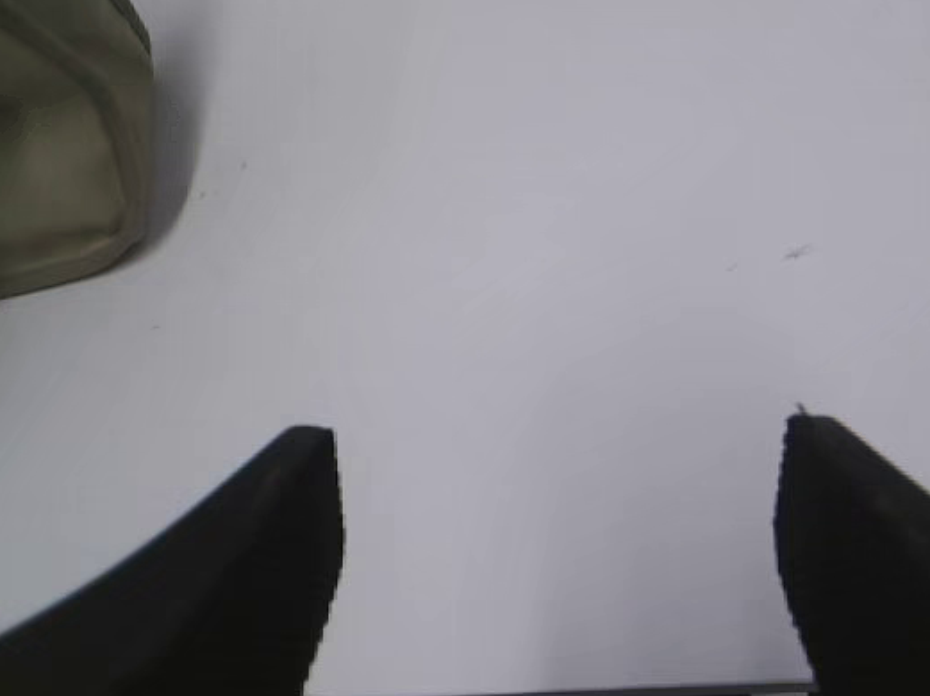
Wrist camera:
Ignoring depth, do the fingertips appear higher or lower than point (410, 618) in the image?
The fingertips are higher in the image.
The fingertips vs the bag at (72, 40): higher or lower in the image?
The fingertips are lower in the image.
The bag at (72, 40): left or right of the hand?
It's left for the bag at (72, 40).
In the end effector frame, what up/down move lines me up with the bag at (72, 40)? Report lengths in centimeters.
2.7 cm up.
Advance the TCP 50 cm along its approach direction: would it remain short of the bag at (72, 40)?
no
